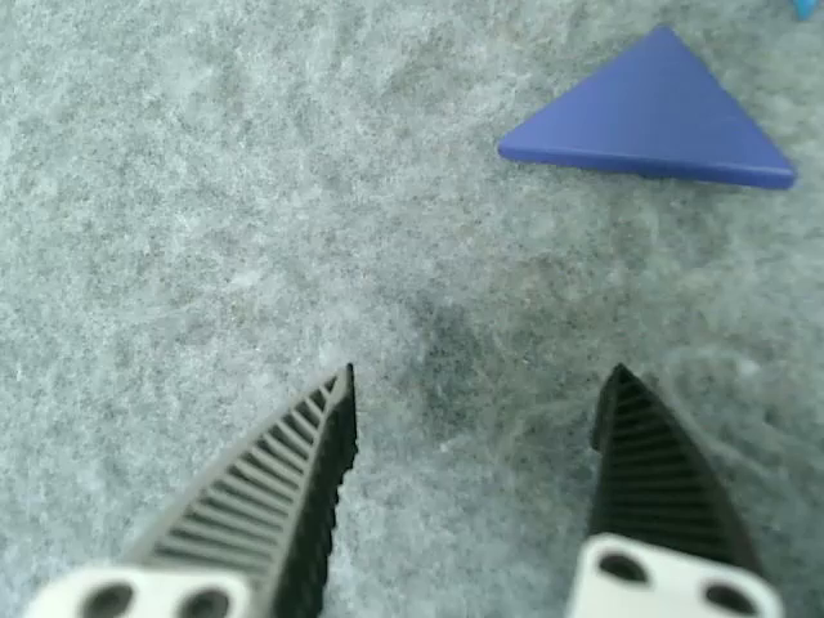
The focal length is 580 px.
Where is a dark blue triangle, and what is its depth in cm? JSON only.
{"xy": [657, 108], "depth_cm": 12.6}
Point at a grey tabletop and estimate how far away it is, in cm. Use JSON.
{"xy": [193, 193], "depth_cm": 17.1}
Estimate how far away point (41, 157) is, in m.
0.19
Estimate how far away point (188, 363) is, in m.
0.16
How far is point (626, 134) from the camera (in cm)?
12.8
